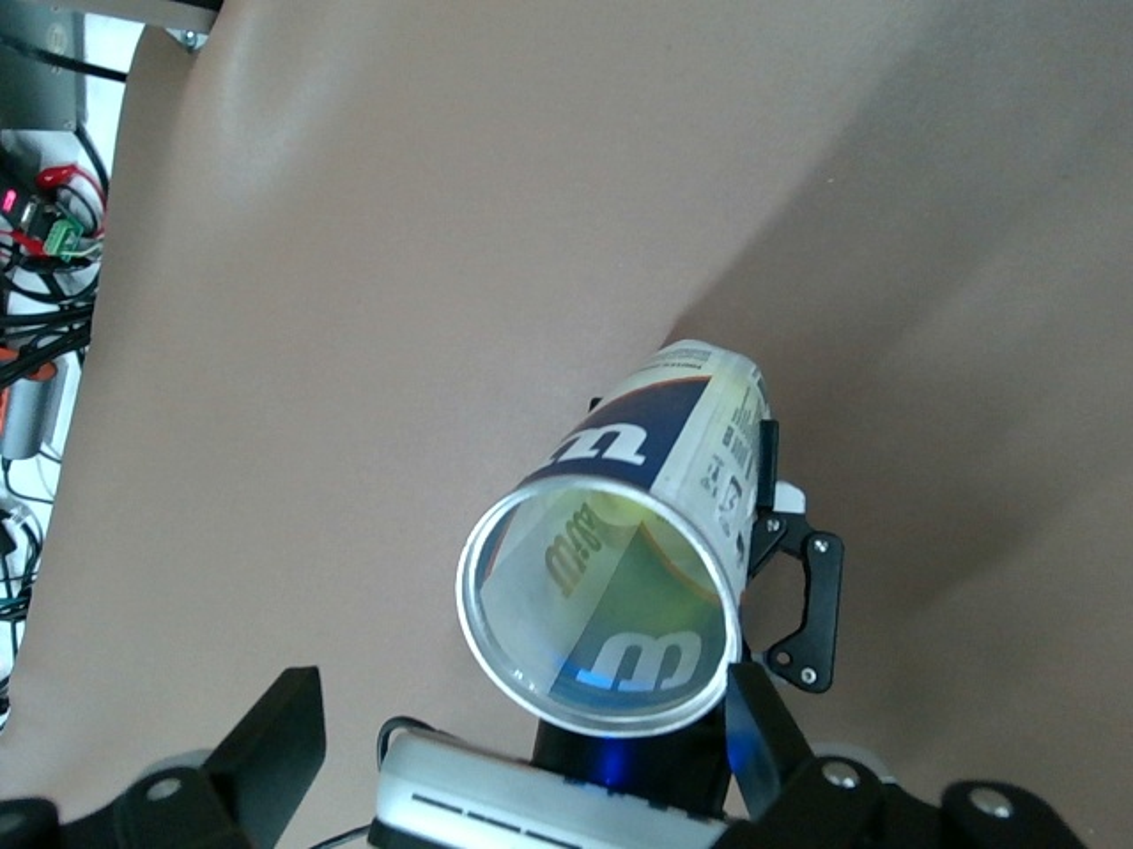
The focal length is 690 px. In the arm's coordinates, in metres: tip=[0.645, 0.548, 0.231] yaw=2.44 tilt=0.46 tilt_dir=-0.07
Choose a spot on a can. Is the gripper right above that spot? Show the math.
Can: pixel (604, 573)
Where the gripper would land: (608, 544)
Error right in the image ≈ 0.001 m
Error up in the image ≈ -0.007 m
Image right, in the arm's axes = (cos(yaw), sin(yaw)) = (cos(2.44), sin(2.44)) = (-0.764, 0.645)
Image up, in the arm's axes = (-sin(yaw), cos(yaw)) = (-0.645, -0.764)
Move = error right × image right + error up × image up = 0.001 × (-0.764, 0.645) + (-0.007) × (-0.645, -0.764) = (0.004, 0.006) m
Target = tip + move = (0.645, 0.548) + (0.004, 0.006) = (0.649, 0.554) m
Distance to move = √(0.004² + 0.006²) = 0.007 m
Lined up (within 0.02 m)? 0.007 < 0.02, so yes
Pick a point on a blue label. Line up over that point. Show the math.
Blue label: pixel (627, 437)
Where the gripper would land: (608, 544)
Error right in the image ≈ 0.009 m
Error up in the image ≈ 0.043 m
Image right, in the arm's axes = (cos(yaw), sin(yaw)) = (cos(2.44), sin(2.44)) = (-0.764, 0.645)
Image up, in the arm's axes = (-sin(yaw), cos(yaw)) = (-0.645, -0.764)
Move = error right × image right + error up × image up = 0.009 × (-0.764, 0.645) + 0.043 × (-0.645, -0.764) = (-0.035, -0.027) m
Target = tip + move = (0.645, 0.548) + (-0.035, -0.027) = (0.610, 0.521) m
Distance to move = √((-0.035)² + (-0.027)²) = 0.044 m
Already lined up (within 0.02 m)? 0.044 ≥ 0.02, so no
